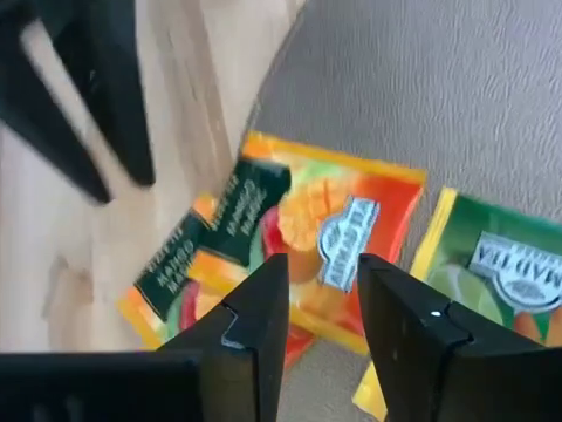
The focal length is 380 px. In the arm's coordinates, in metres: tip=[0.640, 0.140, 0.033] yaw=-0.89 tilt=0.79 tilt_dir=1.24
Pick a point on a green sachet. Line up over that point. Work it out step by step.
Green sachet: at (530, 281)
Spot straight below the gripper: (354, 282)
Offset right in the image ≈ 0.051 m
Offset up in the image ≈ -0.002 m
Image right, in the arm's axes = (cos(yaw), sin(yaw)) = (cos(-0.89), sin(-0.89)) = (0.629, -0.777)
Image up, in the arm's axes = (-sin(yaw), cos(yaw)) = (0.777, 0.629)
Move = offset right · image right + offset up · image up = 0.051 · (0.629, -0.777) + (-0.002) · (0.777, 0.629) = (0.031, -0.041) m
New position = tip + move = (0.640, 0.140) + (0.031, -0.041) = (0.671, 0.099) m
Length of the move = √(0.031² + (-0.041)²) = 0.051 m
Lined up to begin with (within 0.02 m)? 0.051 ≥ 0.02, so no
